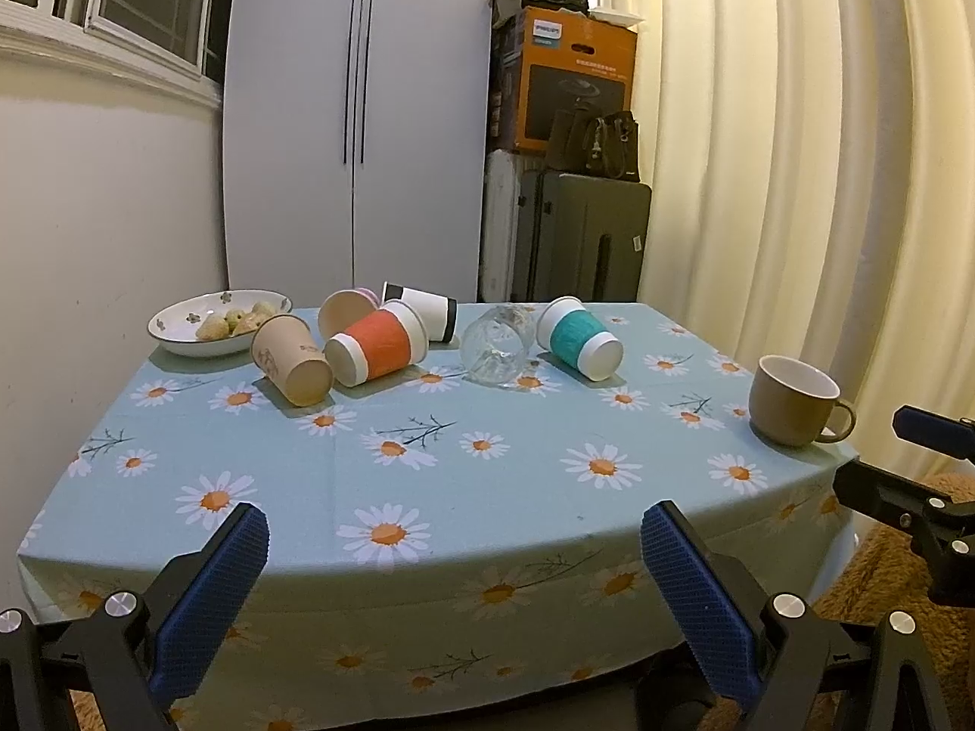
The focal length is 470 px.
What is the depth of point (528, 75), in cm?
132.2
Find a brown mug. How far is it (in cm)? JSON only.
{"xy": [793, 399], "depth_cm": 37.0}
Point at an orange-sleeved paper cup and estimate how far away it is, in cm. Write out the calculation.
Position in the image: (386, 341)
Opposite edges: (363, 318), (390, 372)
Size in the image = sqrt((390 - 363)^2 + (372 - 318)^2) = 60 px
Actual size ≈ 6.3 cm
Distance = focal length * actual size / size in the image = 470 * 6.3 / 60 = 49.4 cm
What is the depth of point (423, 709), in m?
0.369
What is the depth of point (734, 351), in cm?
113.6
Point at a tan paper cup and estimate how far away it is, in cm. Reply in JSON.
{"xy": [285, 351], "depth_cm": 42.5}
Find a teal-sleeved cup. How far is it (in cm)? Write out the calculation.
Position in the image: (570, 331)
Opposite edges: (545, 308), (611, 374)
Size in the image = sqrt((611 - 545)^2 + (374 - 308)^2) = 93 px
Actual size ≈ 11.0 cm
Distance = focal length * actual size / size in the image = 470 * 11.0 / 93 = 55.6 cm
